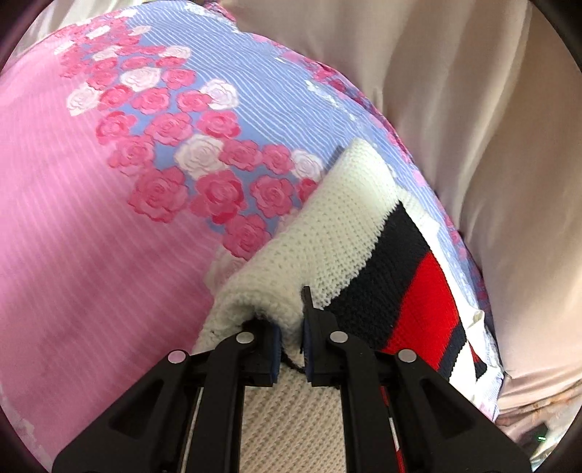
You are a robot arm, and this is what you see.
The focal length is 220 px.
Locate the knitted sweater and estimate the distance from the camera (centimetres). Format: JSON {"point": [327, 247], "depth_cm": 12.3}
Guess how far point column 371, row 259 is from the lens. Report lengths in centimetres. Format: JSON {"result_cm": 13.9}
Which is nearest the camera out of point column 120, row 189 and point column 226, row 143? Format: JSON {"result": "point column 120, row 189"}
